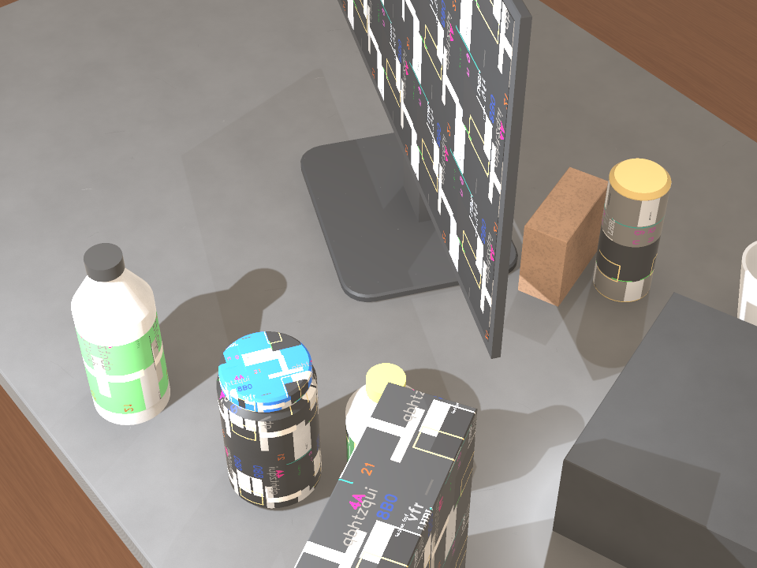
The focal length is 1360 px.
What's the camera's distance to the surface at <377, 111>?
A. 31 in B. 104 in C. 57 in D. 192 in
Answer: C.
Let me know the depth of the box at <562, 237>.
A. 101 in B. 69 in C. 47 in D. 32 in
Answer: C.
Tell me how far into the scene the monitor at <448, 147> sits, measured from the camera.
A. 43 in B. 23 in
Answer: A.
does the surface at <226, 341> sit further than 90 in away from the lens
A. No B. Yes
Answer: A.
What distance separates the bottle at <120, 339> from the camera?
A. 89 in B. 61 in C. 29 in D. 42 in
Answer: D.
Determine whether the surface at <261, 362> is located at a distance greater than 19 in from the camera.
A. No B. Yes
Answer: B.
